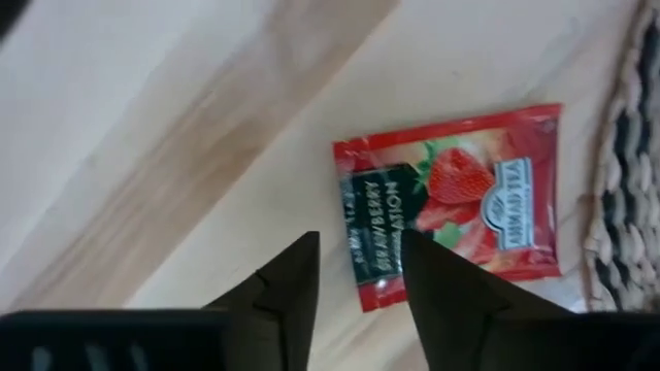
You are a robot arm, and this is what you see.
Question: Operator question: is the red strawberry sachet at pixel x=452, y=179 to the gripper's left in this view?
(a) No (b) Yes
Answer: (a) No

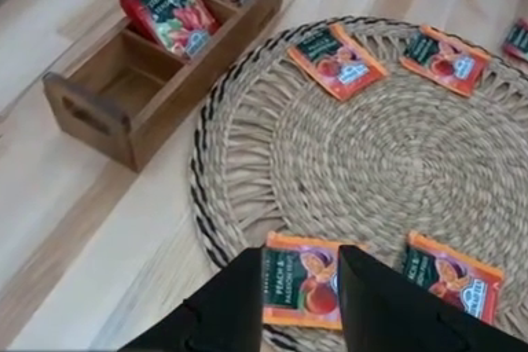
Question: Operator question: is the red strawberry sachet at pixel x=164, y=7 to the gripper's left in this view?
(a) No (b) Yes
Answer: (b) Yes

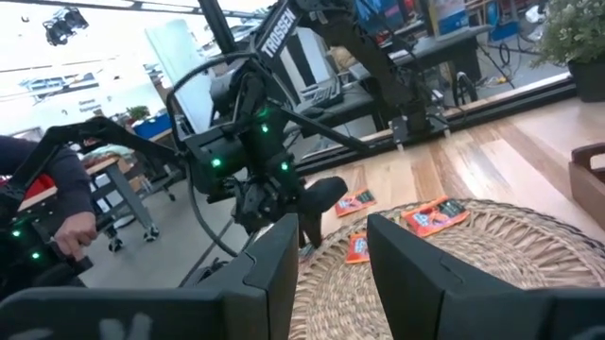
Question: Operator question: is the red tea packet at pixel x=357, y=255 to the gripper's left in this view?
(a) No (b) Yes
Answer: (a) No

